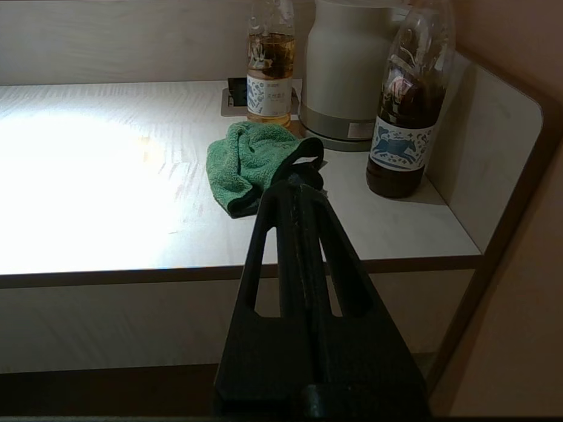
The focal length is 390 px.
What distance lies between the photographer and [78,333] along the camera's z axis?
414 mm

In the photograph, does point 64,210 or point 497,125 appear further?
point 64,210

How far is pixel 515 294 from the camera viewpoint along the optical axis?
1.275 ft

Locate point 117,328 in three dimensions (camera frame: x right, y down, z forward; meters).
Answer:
(-0.177, 0.127, 0.415)

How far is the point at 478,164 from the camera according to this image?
1.300ft

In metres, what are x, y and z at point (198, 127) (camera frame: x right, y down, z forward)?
(-0.131, -0.131, 0.611)

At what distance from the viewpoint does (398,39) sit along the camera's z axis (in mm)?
391

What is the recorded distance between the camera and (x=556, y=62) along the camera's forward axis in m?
0.33

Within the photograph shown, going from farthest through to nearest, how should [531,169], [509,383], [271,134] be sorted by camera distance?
1. [271,134]
2. [509,383]
3. [531,169]

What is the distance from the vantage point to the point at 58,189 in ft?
1.54

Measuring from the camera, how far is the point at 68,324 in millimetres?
405

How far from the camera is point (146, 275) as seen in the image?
37.3 cm

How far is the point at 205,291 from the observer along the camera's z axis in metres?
0.39

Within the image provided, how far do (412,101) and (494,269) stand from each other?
0.20 meters

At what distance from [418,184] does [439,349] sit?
0.21 m

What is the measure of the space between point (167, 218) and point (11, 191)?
207 mm

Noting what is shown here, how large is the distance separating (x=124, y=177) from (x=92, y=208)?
7.0 centimetres

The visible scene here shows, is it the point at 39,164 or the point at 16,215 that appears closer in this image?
the point at 16,215

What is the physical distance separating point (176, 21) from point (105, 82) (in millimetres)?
187

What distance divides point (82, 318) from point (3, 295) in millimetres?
77

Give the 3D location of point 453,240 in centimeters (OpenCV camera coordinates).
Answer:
(17.8, 3.0, 41.4)

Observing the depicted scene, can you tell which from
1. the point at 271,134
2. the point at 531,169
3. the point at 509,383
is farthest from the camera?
the point at 271,134

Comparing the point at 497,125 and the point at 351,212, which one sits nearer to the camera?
the point at 497,125
